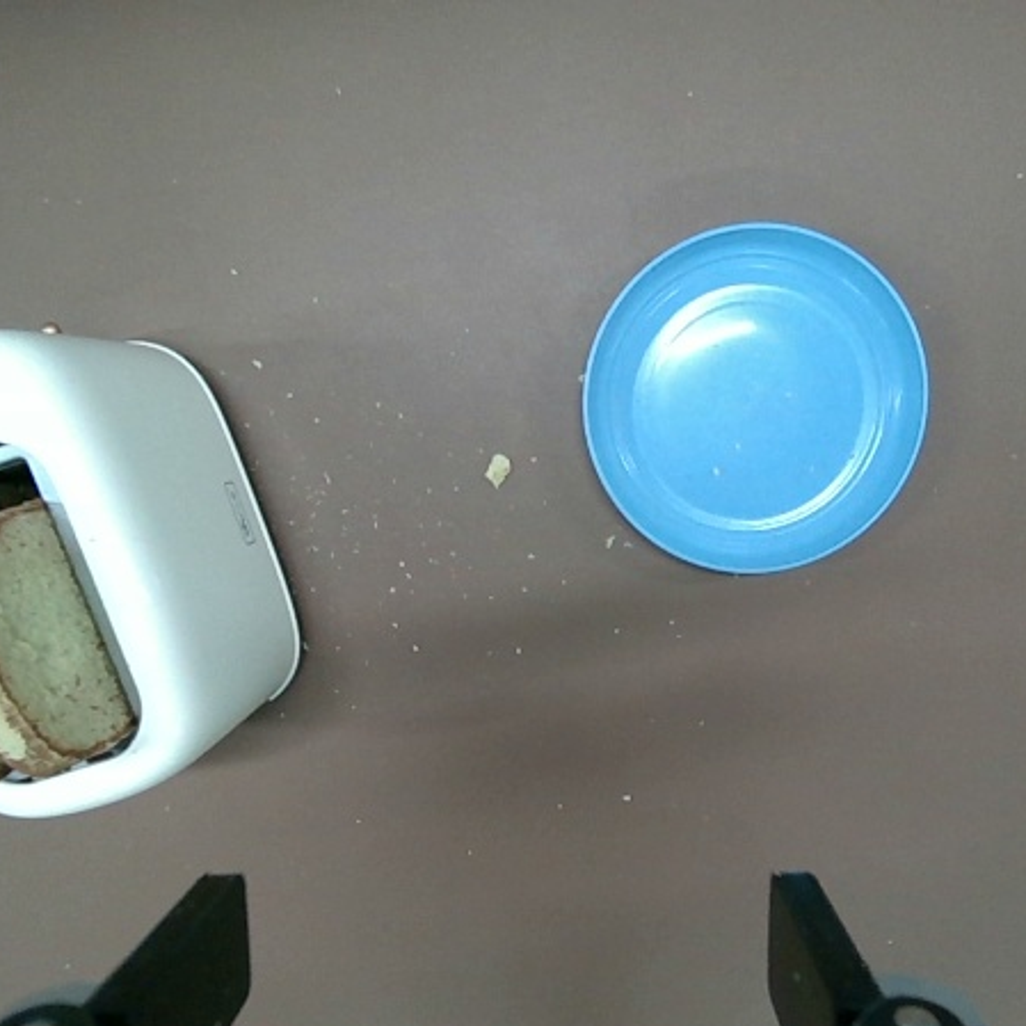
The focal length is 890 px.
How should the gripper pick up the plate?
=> Grip it gently by the rim and keep it level as it lifts.
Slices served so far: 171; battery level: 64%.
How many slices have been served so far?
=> 171 slices
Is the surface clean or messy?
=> Messy, with crumbs scattered on it.
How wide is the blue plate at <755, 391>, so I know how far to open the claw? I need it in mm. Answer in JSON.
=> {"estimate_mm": 198}
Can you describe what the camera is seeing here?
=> A white toaster with bread in its slot sits at the left, and a round blue plate lies to the right on a plain brownish-grey surface. Crumbs are scattered over the surface, including one bigger piece between the two. Two dark gripper fingers show at the bottom corners.
